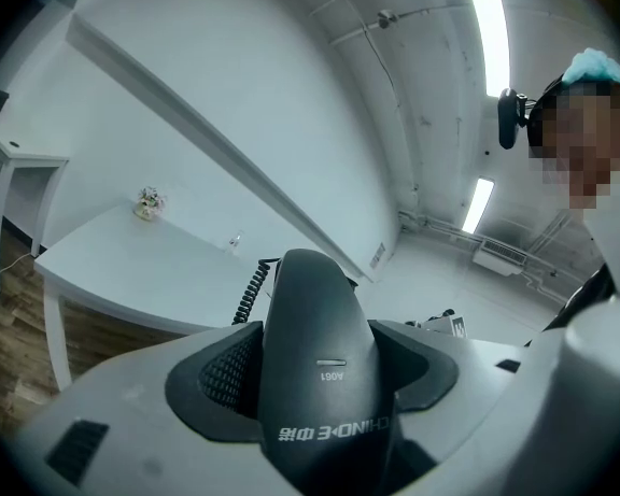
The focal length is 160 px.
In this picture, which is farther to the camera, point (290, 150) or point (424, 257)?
point (424, 257)

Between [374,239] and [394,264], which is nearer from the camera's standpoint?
[374,239]

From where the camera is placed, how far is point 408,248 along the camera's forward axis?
132.70 inches

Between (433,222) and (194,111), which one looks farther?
(433,222)

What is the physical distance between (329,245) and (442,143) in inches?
79.36

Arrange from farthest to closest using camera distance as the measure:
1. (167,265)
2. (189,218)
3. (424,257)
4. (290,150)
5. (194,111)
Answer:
(424,257) → (290,150) → (189,218) → (194,111) → (167,265)

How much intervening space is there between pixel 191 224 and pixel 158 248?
520 millimetres

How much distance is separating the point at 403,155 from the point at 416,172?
0.315m

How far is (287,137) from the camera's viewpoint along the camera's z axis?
113.7 cm

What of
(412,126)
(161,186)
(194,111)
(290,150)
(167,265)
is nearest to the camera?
(167,265)

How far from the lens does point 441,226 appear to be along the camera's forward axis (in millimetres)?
2546

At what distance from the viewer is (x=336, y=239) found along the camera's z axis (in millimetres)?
1991

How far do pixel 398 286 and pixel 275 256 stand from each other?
9.205 ft

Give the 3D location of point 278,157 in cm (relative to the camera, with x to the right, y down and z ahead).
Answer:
(-24.9, -70.8, 115.9)

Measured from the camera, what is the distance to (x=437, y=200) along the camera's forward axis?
90.55 inches

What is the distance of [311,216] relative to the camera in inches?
63.12

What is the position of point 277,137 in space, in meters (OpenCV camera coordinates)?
(-0.251, -0.848, 1.084)

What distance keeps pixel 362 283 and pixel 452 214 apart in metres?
2.148

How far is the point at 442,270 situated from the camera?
109.59 inches

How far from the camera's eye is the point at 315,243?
78.79 inches

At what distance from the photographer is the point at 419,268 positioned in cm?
307.8

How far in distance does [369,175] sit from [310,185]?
104.1 centimetres

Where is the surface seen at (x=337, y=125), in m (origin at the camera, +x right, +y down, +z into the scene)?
(0.277, -1.234, 1.387)
